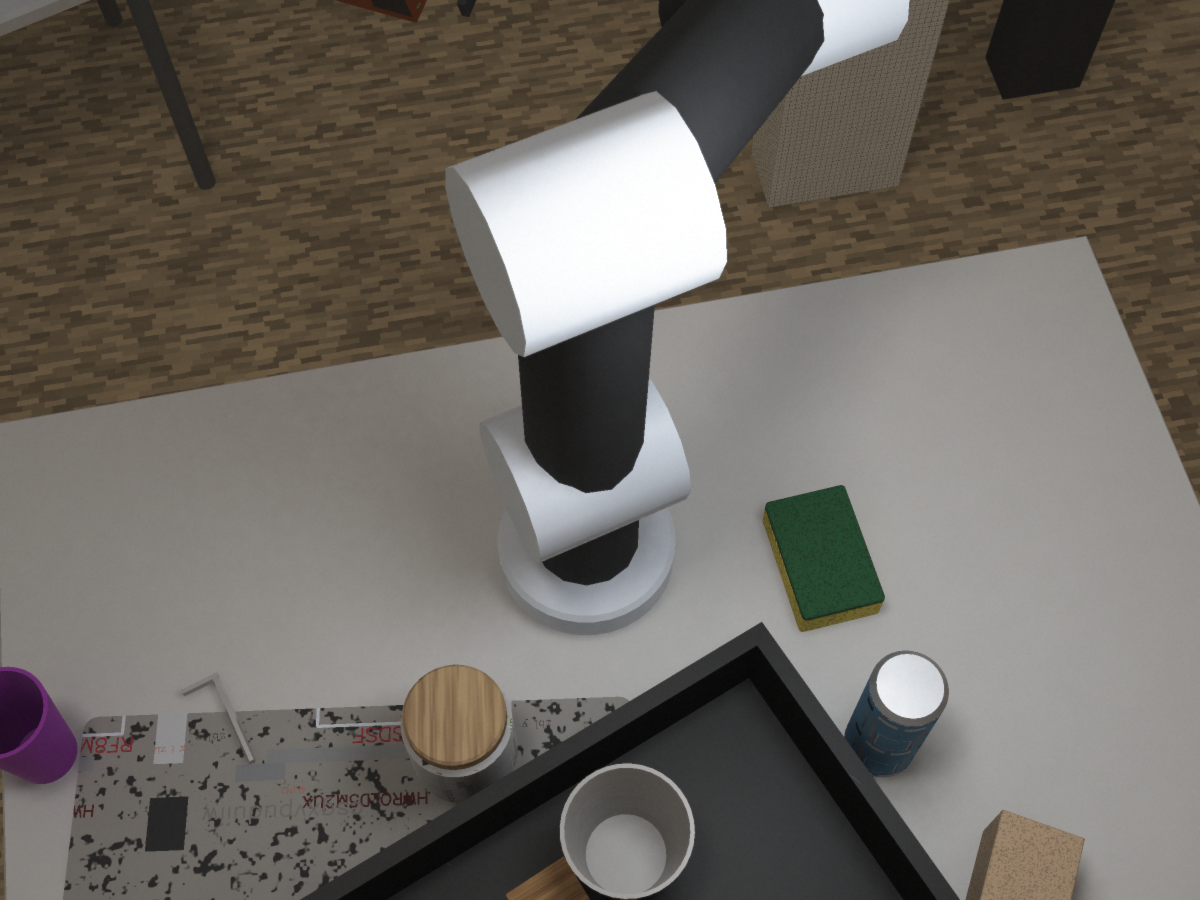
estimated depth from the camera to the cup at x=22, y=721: 112.8 cm
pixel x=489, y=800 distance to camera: 104.5 cm
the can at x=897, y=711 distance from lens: 101.3 cm
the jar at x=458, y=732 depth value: 104.5 cm
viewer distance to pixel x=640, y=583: 116.3 cm
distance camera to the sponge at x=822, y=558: 117.5 cm
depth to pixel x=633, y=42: 246.5 cm
